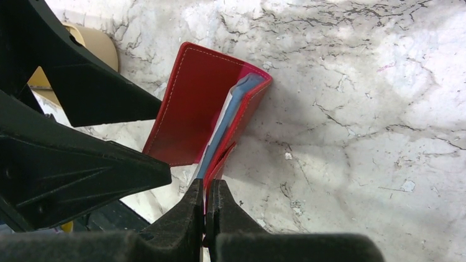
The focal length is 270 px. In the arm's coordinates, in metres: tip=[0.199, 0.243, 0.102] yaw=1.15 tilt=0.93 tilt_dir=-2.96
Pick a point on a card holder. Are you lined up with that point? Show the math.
Card holder: pixel (196, 108)
Spot straight below the gripper: (279, 159)
Offset right in the image ~ -0.045 m
Offset up in the image ~ 0.041 m
Image right, in the arm's axes = (cos(yaw), sin(yaw)) = (cos(1.15), sin(1.15)) = (0.408, 0.913)
Image up, in the arm's axes = (-sin(yaw), cos(yaw)) = (-0.913, 0.408)
Move = offset right * image right + offset up * image up = -0.045 * (0.408, 0.913) + 0.041 * (-0.913, 0.408) = (-0.056, -0.024) m
New position = tip + move = (0.199, 0.243) + (-0.056, -0.024) = (0.143, 0.219) m
Distance to move = sqrt((-0.056)**2 + (-0.024)**2) = 0.061 m
Lined up (within 0.02 m)? 0.061 >= 0.02, so no
